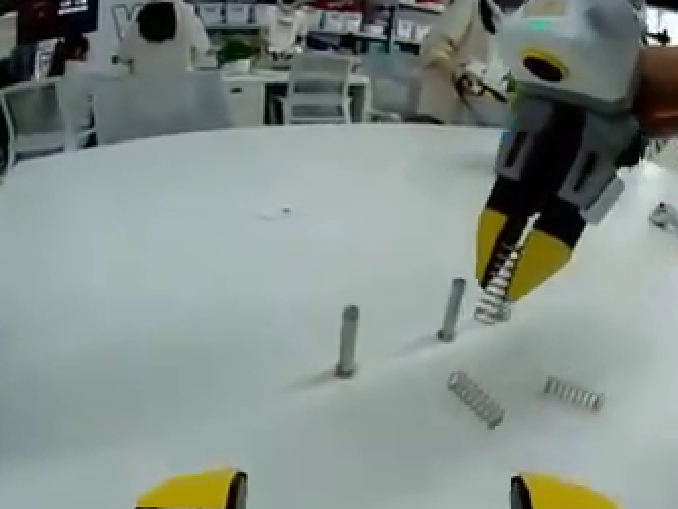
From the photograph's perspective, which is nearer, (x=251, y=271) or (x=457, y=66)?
(x=251, y=271)

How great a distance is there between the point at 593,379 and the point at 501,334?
3.85 inches

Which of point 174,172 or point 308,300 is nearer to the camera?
point 308,300

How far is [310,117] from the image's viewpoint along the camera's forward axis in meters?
3.116

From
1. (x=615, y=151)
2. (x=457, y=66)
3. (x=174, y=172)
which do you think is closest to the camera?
(x=615, y=151)

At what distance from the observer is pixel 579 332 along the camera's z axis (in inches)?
15.18

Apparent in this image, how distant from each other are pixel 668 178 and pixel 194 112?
1.806m

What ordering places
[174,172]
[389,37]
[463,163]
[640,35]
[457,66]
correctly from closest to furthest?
[640,35] < [174,172] < [463,163] < [457,66] < [389,37]

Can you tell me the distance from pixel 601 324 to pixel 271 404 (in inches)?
13.83

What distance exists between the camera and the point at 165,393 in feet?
0.943

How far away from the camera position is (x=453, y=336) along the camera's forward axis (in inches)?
14.51

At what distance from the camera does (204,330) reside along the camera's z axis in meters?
0.356

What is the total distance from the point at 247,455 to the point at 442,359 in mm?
179

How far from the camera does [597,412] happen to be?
285 mm

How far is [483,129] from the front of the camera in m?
1.543

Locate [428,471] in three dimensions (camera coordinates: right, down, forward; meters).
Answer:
(0.054, 0.137, 0.243)

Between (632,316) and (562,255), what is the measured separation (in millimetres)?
304

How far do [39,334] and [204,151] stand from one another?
64.0 centimetres

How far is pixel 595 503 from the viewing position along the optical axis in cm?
7.2

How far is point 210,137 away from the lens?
1025 mm

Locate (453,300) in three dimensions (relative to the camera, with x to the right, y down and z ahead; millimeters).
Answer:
(95, 38, 349)

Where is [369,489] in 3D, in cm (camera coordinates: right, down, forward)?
(1.6, 14.0, 23.0)

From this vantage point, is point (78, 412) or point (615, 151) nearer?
point (615, 151)
